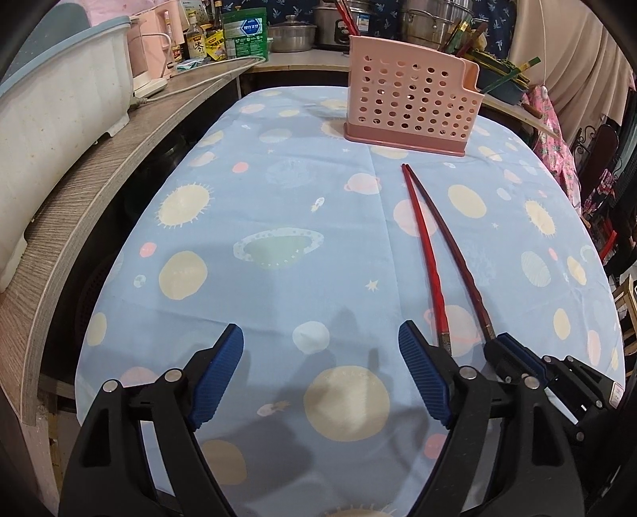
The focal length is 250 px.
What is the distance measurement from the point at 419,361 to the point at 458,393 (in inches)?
1.03

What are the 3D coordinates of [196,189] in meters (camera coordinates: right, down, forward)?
(-0.139, -0.078, 0.244)

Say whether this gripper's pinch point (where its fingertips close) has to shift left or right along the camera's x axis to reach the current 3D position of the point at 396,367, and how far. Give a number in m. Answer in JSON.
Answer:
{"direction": "right", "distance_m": 0.052}

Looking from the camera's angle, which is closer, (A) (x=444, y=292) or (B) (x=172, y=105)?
(A) (x=444, y=292)

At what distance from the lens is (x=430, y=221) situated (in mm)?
218

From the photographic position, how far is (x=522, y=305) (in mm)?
166

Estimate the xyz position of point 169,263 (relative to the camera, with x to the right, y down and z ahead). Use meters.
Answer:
(-0.133, 0.005, 0.189)

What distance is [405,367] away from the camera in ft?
0.478

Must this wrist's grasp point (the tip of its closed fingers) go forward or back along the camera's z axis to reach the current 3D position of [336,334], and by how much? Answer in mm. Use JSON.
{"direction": "forward", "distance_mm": 29}

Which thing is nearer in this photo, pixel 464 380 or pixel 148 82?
pixel 464 380

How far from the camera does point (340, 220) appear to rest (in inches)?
8.55

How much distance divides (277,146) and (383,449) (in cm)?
32.8

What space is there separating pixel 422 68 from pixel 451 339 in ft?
0.931

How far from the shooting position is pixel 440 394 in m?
0.067

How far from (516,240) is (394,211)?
151mm

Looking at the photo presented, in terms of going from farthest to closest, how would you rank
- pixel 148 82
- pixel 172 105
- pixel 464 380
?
pixel 148 82 > pixel 172 105 > pixel 464 380

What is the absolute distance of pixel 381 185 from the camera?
246mm

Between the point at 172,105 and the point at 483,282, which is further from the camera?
the point at 172,105

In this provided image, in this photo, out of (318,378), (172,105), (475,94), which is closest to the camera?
(318,378)

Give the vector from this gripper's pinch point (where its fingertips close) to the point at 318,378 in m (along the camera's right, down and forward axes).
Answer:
(0.000, 0.042, 0.013)

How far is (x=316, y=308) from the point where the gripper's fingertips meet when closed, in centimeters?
4.0

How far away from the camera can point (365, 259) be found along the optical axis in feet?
0.637

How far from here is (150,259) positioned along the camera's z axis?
0.191 metres

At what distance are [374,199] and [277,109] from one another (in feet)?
0.887

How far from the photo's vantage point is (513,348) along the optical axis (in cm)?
12.2

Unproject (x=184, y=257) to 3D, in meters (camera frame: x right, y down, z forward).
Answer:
(-0.118, -0.001, 0.193)

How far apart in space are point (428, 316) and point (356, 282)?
61 millimetres
